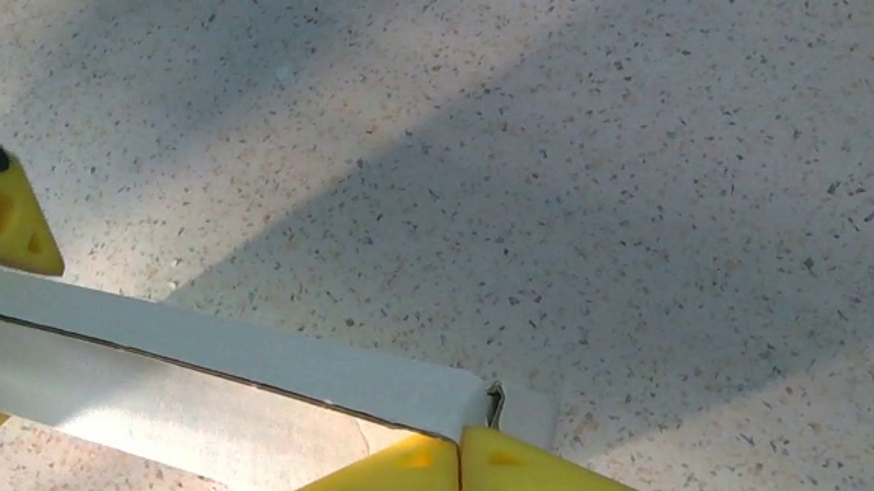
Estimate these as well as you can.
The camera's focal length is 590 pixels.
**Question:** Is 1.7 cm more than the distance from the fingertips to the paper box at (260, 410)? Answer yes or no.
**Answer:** No.

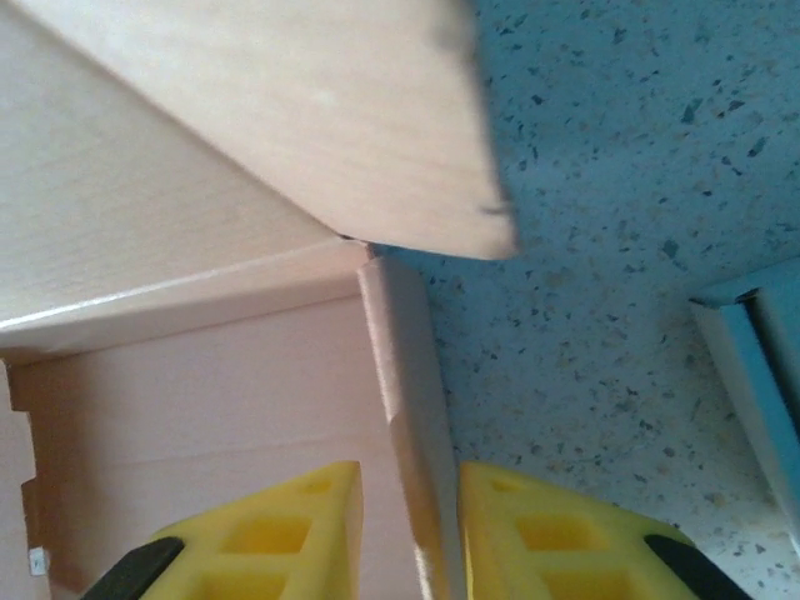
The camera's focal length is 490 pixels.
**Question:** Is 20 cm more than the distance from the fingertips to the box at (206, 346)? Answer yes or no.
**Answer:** Yes.

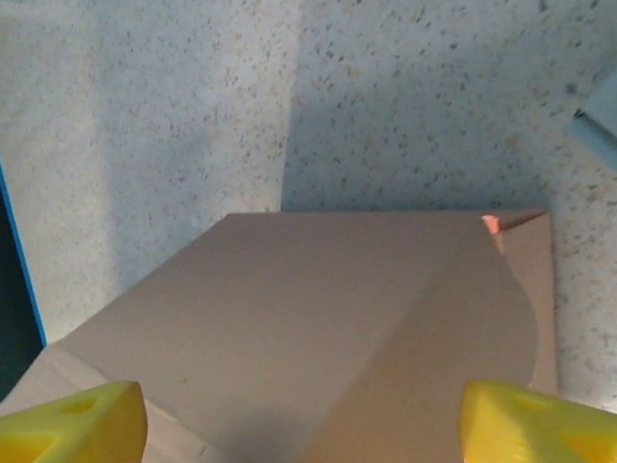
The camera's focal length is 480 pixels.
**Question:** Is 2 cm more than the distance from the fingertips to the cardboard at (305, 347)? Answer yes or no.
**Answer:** No.

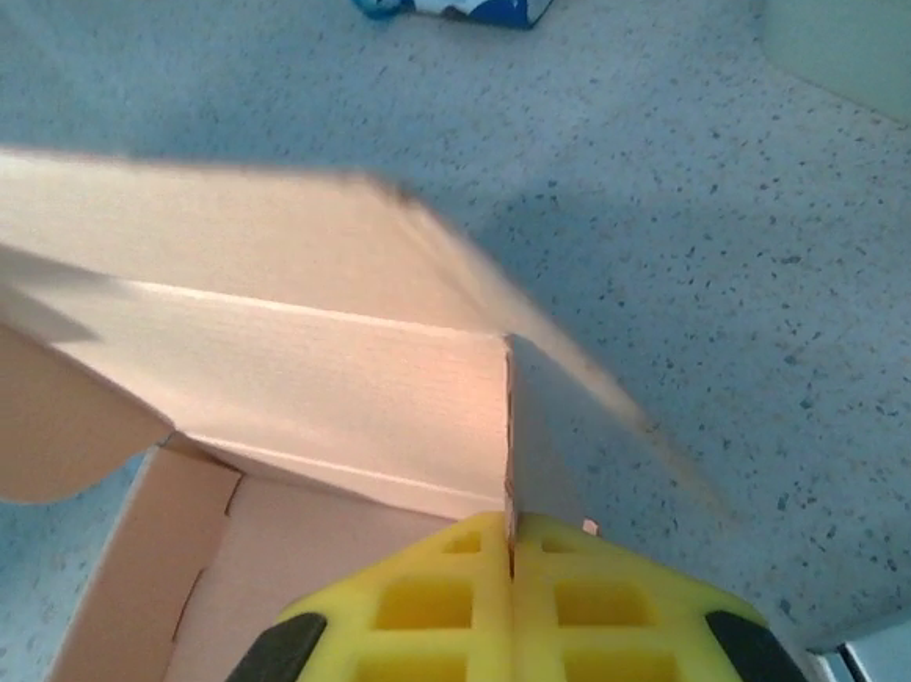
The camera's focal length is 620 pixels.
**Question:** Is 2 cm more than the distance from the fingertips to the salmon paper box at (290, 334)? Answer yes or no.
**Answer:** No.

